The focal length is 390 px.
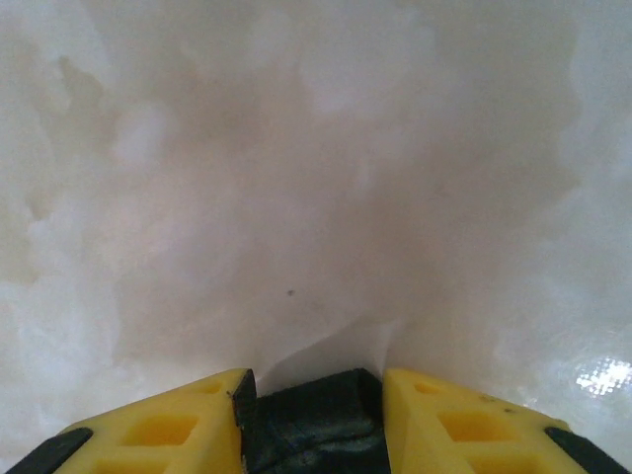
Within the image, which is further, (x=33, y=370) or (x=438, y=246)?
(x=33, y=370)

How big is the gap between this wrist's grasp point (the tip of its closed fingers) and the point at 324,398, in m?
0.003

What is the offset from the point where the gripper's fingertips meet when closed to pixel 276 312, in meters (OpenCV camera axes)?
(-0.010, -0.018, 0.002)

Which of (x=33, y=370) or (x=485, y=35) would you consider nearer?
(x=485, y=35)

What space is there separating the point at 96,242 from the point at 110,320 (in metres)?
0.021

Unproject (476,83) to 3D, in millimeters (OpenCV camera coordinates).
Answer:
(33, -32, 79)

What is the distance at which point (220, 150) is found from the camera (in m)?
0.090

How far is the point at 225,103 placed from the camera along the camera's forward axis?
8.8cm

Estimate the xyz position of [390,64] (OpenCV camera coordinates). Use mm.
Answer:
(16, -37, 81)

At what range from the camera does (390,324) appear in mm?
91

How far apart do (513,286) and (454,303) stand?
0.51 inches

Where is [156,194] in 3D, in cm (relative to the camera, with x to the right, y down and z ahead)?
(-3.9, -1.2, 9.4)

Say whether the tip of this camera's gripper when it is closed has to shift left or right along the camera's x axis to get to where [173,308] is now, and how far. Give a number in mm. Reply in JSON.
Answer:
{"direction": "left", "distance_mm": 37}

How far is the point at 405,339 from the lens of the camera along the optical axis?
9.1cm

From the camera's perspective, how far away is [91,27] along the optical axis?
0.090 metres

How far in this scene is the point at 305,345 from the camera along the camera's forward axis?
95 mm

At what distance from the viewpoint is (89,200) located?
9.8cm

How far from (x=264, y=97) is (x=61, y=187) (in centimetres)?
5.8

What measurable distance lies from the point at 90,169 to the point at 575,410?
12.9 centimetres

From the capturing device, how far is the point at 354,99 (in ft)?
0.274

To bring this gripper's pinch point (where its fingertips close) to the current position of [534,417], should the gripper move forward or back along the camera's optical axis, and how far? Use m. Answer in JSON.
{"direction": "back", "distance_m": 0.027}

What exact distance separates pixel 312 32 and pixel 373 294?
2.34 inches

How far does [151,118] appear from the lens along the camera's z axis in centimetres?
9.1

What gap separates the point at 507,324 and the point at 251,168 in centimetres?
6.8
